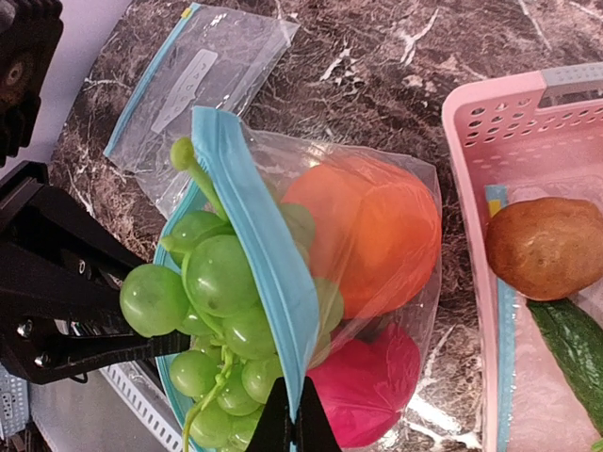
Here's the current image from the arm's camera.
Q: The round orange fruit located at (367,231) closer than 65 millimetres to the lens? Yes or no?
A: No
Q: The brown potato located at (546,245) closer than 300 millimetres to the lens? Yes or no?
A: Yes
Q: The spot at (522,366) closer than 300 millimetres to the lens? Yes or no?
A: Yes
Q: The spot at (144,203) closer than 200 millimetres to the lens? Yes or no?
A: No
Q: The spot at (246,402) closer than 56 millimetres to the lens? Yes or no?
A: No
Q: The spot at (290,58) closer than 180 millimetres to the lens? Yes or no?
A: No
